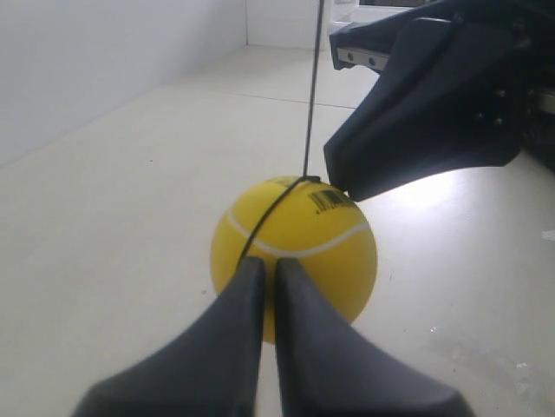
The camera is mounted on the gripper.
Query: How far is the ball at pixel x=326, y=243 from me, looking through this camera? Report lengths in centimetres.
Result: Its depth is about 12.8 cm.
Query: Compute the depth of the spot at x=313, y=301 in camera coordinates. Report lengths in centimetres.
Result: 9.0 cm, roughly.
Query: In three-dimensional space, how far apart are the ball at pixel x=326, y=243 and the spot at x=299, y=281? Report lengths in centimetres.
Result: 3.1 cm or so.
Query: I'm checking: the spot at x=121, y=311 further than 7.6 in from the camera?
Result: Yes
